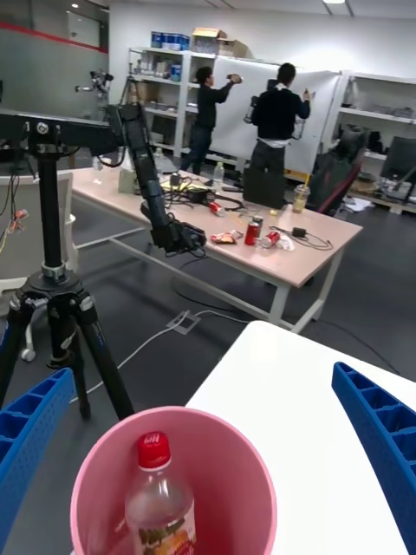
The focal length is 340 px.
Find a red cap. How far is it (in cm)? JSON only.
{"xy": [152, 449], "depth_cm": 32.7}
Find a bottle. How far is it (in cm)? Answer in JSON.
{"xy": [158, 509], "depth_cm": 31.4}
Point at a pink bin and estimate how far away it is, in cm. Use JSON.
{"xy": [234, 498], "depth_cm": 33.8}
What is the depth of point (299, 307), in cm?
262.9
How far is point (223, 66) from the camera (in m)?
5.730
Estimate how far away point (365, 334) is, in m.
2.441
